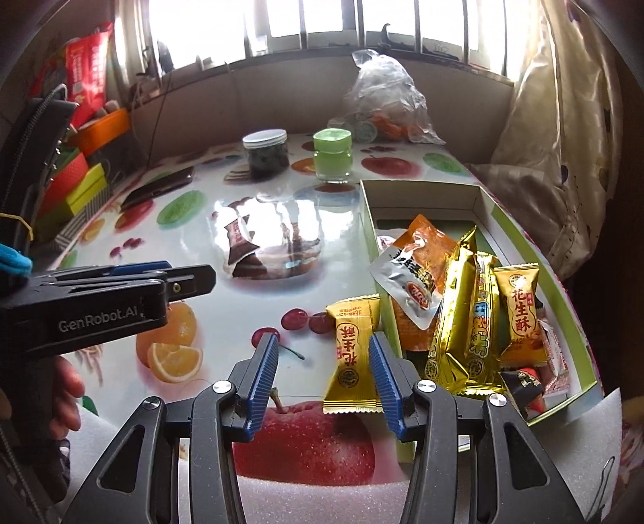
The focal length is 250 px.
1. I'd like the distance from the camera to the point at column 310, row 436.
Maybe 12.1 cm.
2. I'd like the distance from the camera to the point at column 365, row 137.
Maybe 44.3 cm.
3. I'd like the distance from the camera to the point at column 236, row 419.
Maybe 6.6 cm.
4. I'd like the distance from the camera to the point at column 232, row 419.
Maybe 6.5 cm.
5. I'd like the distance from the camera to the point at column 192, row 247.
Maybe 24.7 cm.
